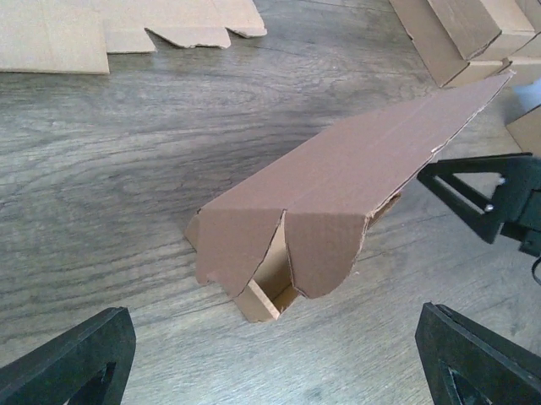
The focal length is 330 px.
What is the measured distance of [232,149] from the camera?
0.320 metres

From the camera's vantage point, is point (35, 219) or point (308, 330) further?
point (308, 330)

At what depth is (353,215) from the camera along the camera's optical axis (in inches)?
5.14

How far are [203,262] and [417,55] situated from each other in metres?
0.484

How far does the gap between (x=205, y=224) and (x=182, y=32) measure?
0.224 meters

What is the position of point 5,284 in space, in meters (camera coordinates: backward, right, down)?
(-0.212, -0.174, 0.051)

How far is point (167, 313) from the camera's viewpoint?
9.63 inches

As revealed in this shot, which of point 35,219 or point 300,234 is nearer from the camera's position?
point 300,234

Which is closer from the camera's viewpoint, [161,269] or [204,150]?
[161,269]

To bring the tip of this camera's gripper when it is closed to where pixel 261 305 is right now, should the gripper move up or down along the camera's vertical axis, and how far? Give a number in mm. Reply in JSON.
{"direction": "down", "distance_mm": 33}

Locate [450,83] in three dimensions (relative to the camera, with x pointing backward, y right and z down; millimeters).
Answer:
(-506, 272, -188)

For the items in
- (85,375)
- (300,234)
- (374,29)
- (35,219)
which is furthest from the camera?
(374,29)

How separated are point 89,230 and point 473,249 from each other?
0.421 meters

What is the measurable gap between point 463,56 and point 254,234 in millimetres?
461

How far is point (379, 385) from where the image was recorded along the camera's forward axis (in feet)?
0.959

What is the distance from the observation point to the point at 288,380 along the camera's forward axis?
0.262m

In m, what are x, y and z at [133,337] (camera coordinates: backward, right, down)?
(-0.098, -0.042, 0.040)

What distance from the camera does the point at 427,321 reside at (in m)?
0.091

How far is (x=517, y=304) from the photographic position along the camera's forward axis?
40.4 centimetres

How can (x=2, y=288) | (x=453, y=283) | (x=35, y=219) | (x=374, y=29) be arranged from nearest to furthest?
(x=2, y=288), (x=35, y=219), (x=453, y=283), (x=374, y=29)

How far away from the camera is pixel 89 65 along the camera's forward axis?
0.898ft

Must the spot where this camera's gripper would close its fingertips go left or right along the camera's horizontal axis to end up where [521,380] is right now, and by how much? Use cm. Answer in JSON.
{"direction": "right", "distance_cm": 4.3}

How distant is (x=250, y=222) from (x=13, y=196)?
17.8cm

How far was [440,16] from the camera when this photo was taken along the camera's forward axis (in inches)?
18.95

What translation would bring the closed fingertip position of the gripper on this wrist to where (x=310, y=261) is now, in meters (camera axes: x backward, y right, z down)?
(-0.060, 0.017, -0.008)

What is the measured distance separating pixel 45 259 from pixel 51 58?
0.156m

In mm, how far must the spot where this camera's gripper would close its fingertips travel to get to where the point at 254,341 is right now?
183
